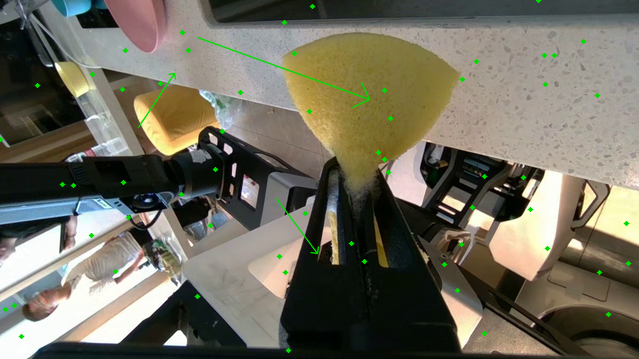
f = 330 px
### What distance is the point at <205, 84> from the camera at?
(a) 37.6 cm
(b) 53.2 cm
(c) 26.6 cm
(b) 53.2 cm

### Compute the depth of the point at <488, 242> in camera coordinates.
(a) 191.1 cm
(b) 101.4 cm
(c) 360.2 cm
(b) 101.4 cm

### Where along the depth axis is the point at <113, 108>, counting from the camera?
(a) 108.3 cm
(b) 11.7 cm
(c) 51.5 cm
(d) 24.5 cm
(a) 108.3 cm

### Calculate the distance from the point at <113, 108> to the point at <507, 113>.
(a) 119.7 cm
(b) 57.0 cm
(a) 119.7 cm

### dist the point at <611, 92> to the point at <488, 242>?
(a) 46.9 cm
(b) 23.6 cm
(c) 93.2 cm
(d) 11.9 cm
(c) 93.2 cm

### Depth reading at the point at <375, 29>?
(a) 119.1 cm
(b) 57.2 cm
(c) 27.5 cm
(c) 27.5 cm

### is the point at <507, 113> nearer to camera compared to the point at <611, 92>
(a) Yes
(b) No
(b) No

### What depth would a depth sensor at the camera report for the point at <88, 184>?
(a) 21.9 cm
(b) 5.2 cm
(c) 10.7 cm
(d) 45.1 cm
(d) 45.1 cm

